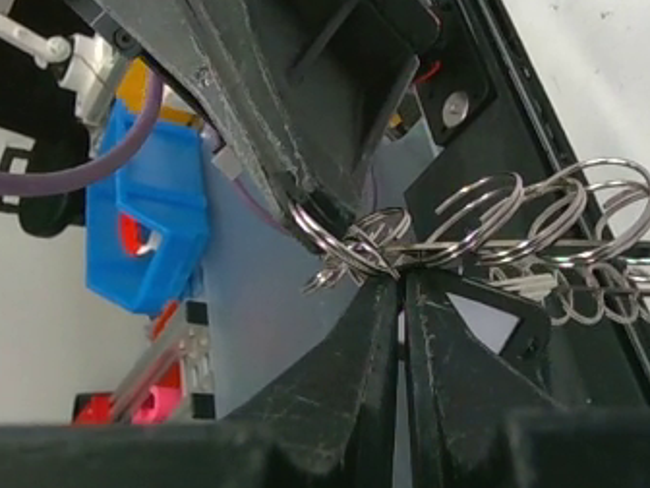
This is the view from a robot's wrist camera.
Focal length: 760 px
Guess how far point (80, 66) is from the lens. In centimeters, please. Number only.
154.1
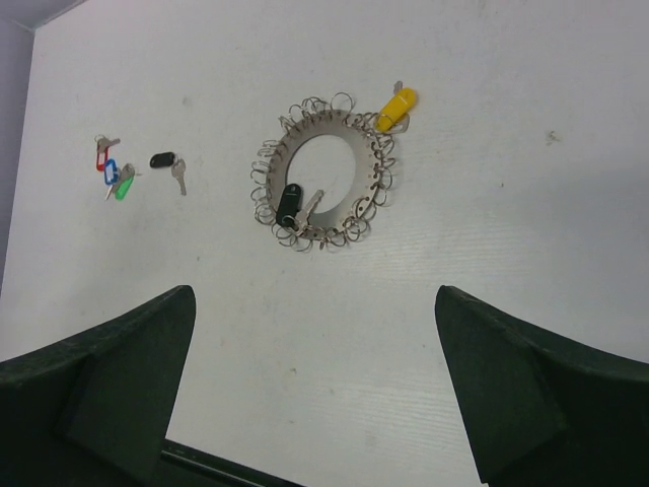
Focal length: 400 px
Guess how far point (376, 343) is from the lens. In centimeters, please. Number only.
36.6
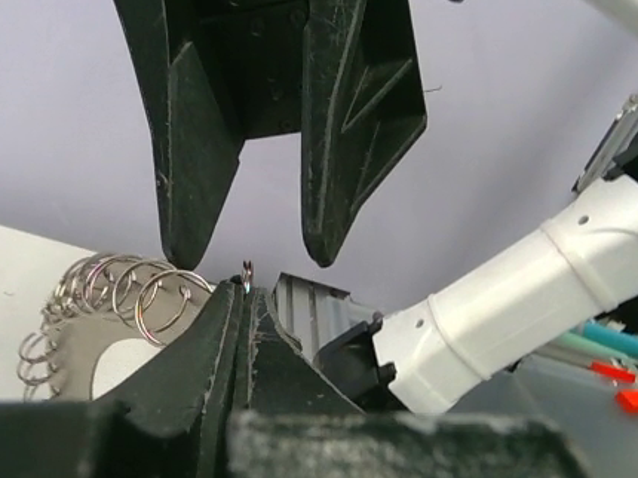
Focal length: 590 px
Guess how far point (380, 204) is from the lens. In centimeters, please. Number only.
69.0
